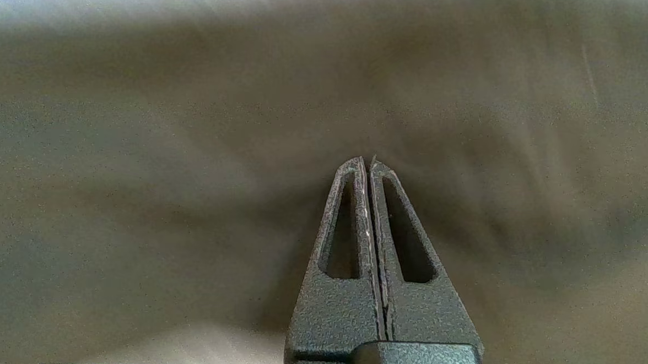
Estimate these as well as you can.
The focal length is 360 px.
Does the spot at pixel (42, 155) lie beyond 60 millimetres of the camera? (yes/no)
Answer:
Yes.
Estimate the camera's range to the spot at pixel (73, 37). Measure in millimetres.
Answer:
About 117 millimetres.
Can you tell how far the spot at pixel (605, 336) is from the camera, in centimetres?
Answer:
About 14.7 centimetres.
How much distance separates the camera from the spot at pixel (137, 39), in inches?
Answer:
About 4.7 inches.
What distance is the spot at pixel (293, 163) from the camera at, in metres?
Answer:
About 0.126 metres.
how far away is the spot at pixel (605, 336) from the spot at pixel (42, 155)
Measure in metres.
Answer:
About 0.226 metres.
